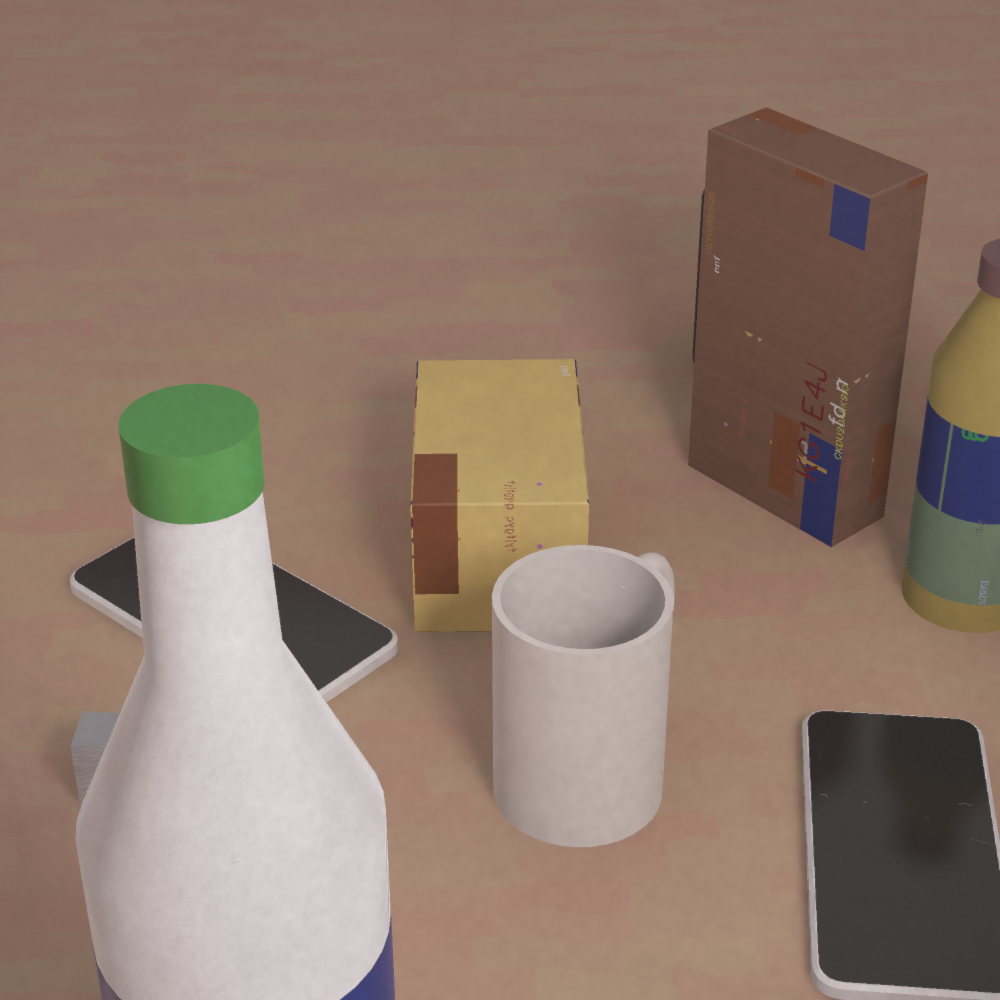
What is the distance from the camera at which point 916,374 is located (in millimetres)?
1029

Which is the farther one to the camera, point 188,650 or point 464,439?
point 464,439

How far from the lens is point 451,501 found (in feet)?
2.671

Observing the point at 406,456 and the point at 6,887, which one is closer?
the point at 6,887

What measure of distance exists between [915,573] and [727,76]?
0.604m

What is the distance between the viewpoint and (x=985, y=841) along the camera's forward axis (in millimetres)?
732

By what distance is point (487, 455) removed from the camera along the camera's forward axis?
0.843m

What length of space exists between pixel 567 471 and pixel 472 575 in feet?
0.194

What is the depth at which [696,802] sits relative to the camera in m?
0.762

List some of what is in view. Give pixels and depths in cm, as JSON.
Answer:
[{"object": "mug", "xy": [581, 701], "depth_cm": 70.2}]

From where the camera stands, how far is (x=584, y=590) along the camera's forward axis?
2.469 feet

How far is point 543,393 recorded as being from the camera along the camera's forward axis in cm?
88.5

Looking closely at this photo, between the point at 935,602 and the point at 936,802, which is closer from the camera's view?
the point at 936,802

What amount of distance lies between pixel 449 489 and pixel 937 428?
20.2 centimetres

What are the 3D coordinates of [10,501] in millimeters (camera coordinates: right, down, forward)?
(-231, 1, 934)

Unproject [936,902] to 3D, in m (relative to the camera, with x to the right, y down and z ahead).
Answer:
(0.156, 0.144, 0.707)

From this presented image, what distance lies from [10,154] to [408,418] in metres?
0.416

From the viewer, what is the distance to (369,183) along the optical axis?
1222mm
